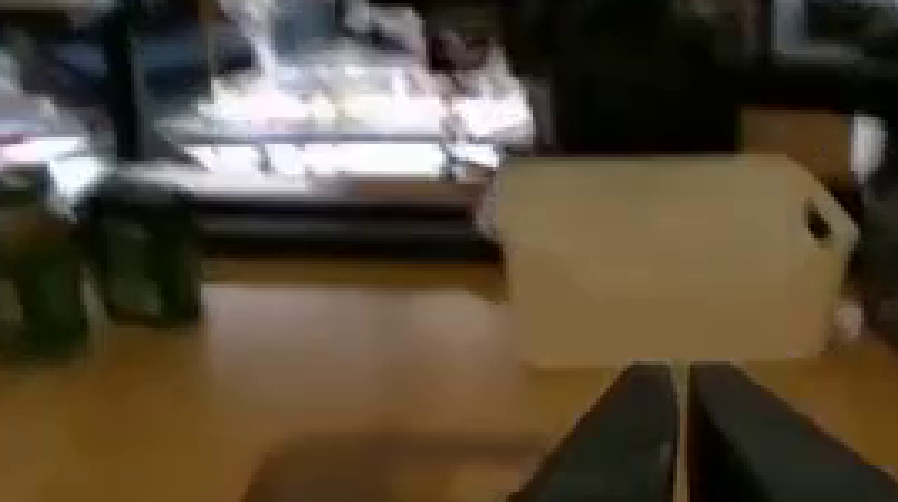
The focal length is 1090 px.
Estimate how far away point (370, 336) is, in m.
0.659
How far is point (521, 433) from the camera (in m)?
0.563
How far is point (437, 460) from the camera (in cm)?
41.4
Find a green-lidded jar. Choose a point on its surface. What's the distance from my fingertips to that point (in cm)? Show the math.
Where the fingertips would meet: at (683, 413), depth ~ 11.0 cm
Green-lidded jar: at (25, 249), depth ~ 58.0 cm
Ahead = object depth - fingertip depth = 58.0 - 11.0 = 47.0 cm
Right of the fingertips ~ -30.9 cm
Down from the fingertips ~ -0.5 cm
Distance = sqrt(ahead**2 + right**2 + down**2) = sqrt(47.0**2 + (-30.9)**2 + (-0.5)**2) = 56.2 cm
